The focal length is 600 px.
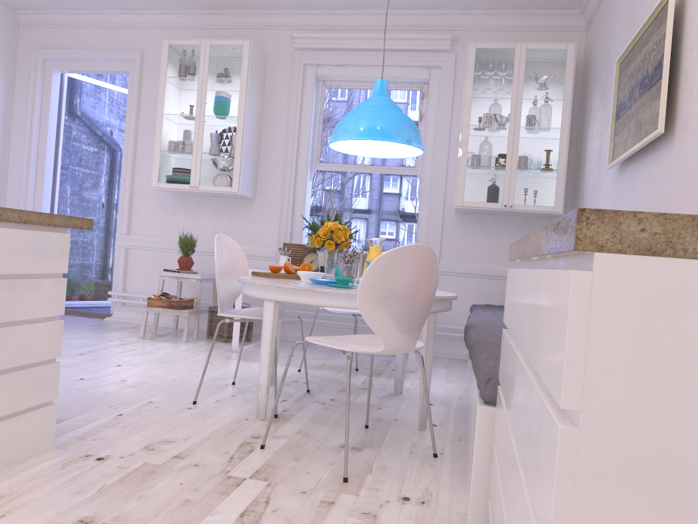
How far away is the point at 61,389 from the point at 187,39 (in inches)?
132

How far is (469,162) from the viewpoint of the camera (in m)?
4.75

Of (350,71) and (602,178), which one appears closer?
(602,178)

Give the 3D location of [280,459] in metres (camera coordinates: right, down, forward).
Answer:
(-0.26, 0.74, 2.26)

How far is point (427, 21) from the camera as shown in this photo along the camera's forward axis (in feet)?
17.1

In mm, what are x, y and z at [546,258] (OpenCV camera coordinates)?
(330, -5, 1011)

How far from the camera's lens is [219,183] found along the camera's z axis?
16.9 feet

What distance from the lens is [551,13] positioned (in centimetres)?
497

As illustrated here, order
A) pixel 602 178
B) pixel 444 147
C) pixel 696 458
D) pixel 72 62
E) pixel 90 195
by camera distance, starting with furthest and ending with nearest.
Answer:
pixel 90 195 > pixel 72 62 > pixel 444 147 > pixel 602 178 > pixel 696 458

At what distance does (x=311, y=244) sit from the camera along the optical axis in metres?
3.42

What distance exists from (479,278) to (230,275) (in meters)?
2.53

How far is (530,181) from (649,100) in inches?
76.4

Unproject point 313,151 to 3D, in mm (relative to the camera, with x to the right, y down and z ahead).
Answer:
(-321, -1014, 5536)

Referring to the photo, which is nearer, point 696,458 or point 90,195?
point 696,458

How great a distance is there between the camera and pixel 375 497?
197 centimetres

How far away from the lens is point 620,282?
2.04 ft

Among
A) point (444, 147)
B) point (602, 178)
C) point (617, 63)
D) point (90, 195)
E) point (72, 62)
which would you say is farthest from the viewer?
point (90, 195)

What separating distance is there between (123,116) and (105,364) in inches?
153

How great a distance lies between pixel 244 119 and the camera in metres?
5.12

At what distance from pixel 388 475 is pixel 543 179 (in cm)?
314

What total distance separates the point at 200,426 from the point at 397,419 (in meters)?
0.96

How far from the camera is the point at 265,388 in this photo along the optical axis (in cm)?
275

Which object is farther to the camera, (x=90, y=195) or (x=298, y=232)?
(x=90, y=195)
